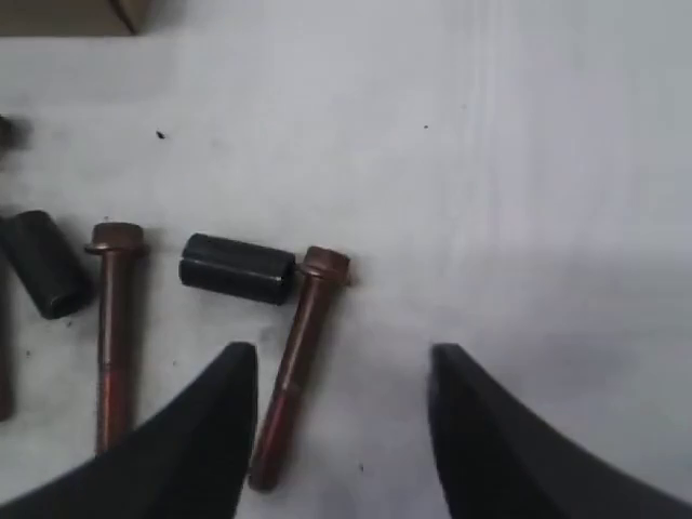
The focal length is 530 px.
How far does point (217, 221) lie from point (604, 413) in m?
0.143

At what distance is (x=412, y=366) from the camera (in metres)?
0.174

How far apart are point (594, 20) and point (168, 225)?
0.179 meters

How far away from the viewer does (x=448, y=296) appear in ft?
0.589

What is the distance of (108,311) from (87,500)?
12.6cm

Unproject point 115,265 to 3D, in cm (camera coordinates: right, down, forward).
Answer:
(-7.9, 1.0, 18.1)

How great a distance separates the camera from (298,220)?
0.191 m

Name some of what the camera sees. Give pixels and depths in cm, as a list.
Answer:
- slanted bolt (295,367): 16.9 cm

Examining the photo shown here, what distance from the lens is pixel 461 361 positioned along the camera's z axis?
10.6 cm

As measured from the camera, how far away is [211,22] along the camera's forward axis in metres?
0.218

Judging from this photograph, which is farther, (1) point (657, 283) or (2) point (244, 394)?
(1) point (657, 283)

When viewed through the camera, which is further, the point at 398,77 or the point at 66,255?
the point at 398,77

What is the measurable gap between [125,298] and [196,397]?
0.102m

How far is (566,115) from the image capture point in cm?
19.5

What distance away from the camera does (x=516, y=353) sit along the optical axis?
173 millimetres

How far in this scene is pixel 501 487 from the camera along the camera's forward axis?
77mm

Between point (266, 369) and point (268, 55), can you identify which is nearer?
point (266, 369)

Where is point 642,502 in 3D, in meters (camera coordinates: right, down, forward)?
(0.035, 0.032, 0.063)
